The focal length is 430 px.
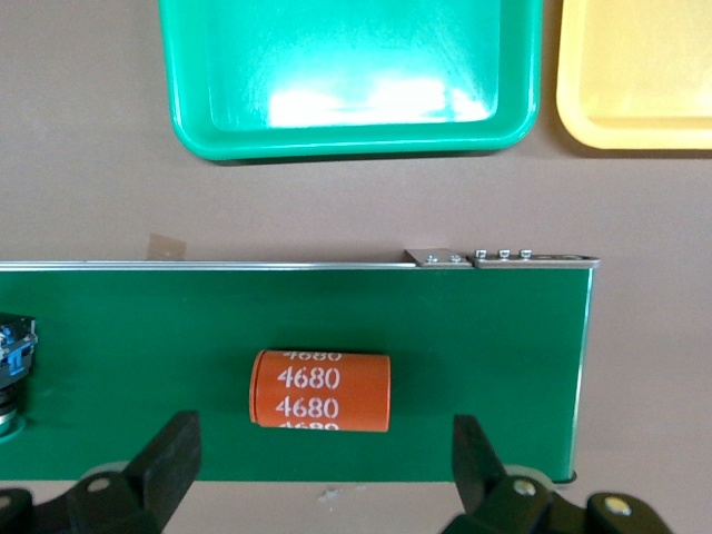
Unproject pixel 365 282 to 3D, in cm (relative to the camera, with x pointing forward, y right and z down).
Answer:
(26.9, 0.4, 0.8)

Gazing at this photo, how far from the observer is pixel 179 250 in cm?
33.8

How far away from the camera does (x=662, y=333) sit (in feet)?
1.134

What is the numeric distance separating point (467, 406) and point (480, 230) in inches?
5.18

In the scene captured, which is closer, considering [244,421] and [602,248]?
[244,421]

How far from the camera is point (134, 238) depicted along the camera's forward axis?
1.104ft

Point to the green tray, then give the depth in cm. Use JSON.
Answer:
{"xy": [278, 45], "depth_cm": 30.8}

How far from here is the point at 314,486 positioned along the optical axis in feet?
1.237

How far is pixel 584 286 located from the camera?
0.270m

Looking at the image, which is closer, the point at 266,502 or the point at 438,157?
the point at 438,157

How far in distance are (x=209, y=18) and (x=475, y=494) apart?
335 mm

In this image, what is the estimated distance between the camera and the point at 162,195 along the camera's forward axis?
0.330 metres

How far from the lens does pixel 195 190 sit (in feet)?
1.079

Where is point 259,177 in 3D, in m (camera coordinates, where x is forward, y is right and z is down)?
(0.326, -0.075, -0.069)

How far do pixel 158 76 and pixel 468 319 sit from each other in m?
0.281

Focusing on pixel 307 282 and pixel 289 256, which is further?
pixel 289 256

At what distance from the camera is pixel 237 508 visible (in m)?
0.382

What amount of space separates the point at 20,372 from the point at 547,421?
13.54 inches
